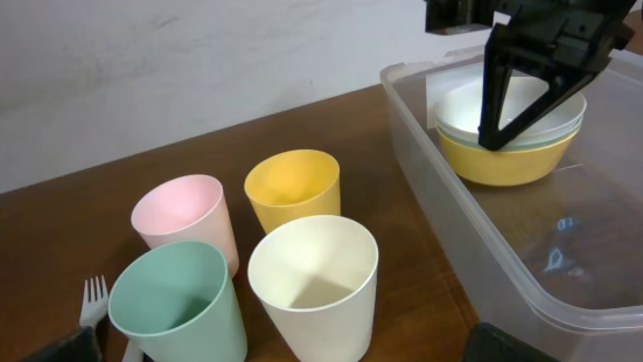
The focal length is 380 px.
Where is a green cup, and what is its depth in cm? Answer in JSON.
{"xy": [175, 313], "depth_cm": 29.0}
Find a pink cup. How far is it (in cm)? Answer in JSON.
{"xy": [181, 214], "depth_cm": 34.1}
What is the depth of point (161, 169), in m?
0.547
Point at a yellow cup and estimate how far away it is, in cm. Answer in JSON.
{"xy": [292, 182], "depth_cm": 33.7}
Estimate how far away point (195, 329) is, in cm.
21.5
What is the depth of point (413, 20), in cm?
56.6
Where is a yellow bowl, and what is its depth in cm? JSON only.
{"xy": [517, 167], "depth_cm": 31.7}
